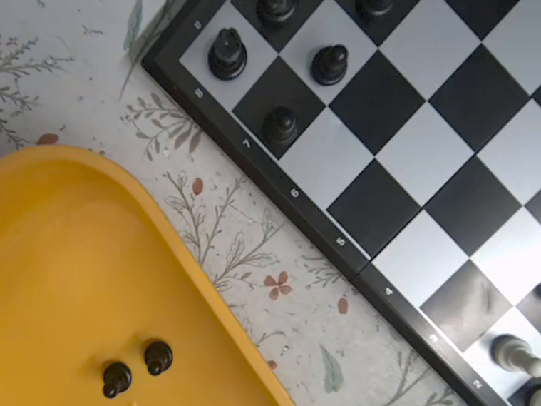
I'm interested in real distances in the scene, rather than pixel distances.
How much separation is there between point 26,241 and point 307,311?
155 mm

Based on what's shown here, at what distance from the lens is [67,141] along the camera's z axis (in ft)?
0.800

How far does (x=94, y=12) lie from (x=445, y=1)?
0.535 feet

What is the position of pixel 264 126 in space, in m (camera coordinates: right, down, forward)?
(-0.005, -0.032, 0.237)

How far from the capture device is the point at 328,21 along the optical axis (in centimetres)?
24.1

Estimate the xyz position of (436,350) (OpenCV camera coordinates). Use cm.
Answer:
(8.0, 7.0, 24.8)

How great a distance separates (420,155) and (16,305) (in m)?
0.217

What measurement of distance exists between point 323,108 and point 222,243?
0.254 ft

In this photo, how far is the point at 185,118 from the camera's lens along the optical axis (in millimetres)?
250

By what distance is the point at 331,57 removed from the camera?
8.98 inches

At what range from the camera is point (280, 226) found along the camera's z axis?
25.5 cm

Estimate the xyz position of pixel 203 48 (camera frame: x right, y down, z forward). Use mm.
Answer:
(-33, -65, 235)

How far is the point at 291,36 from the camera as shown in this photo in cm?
23.9

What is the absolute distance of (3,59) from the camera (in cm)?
24.1

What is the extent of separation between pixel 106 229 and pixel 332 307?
0.125 m

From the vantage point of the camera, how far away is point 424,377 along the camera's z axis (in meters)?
0.264

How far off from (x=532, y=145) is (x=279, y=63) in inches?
4.73

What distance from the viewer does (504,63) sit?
0.817 ft
